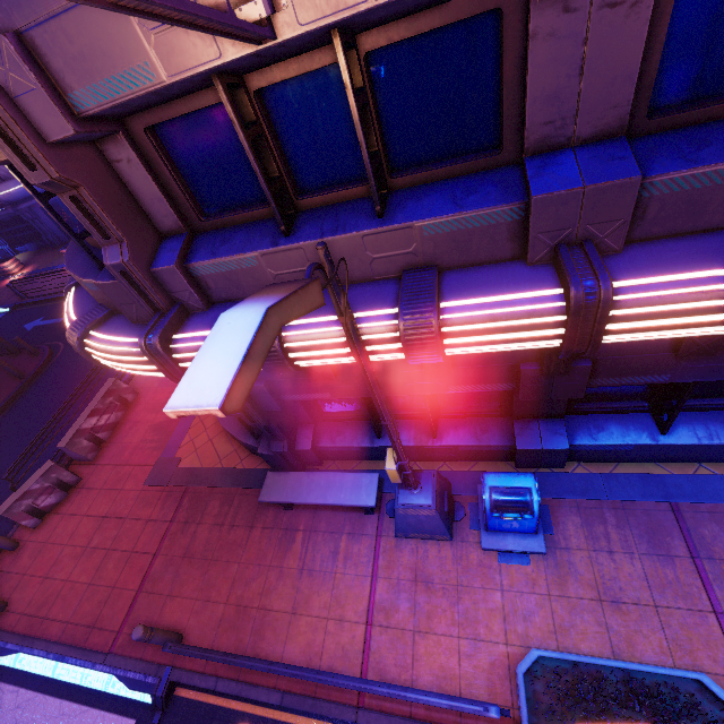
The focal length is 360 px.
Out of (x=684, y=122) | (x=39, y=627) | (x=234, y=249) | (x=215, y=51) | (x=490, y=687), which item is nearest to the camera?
(x=215, y=51)

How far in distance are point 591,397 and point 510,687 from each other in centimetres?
468

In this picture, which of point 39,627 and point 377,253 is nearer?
point 377,253

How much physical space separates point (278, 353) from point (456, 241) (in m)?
2.38

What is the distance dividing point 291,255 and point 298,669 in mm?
5477

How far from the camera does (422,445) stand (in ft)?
23.9

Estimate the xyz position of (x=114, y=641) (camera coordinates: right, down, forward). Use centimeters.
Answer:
(-478, 541, 700)

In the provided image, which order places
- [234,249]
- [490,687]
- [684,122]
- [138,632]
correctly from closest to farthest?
[684,122] < [234,249] < [490,687] < [138,632]

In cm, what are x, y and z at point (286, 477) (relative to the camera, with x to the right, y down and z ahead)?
(-157, 242, 755)

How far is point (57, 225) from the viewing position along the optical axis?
88.5 ft

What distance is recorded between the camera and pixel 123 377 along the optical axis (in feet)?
44.0

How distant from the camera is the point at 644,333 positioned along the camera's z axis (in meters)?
3.45

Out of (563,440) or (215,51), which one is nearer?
(215,51)

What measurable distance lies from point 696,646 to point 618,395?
141 inches

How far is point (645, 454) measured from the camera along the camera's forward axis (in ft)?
21.0

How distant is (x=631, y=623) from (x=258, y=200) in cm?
787

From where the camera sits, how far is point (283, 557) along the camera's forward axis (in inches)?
284

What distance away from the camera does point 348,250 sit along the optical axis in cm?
420

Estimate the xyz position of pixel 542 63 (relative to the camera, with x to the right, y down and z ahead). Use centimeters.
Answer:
(153, -252, 306)

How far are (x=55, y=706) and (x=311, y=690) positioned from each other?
16.8 feet

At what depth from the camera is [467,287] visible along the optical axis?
12.8 feet

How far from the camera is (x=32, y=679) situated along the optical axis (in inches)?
281

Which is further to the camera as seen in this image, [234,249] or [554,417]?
[554,417]
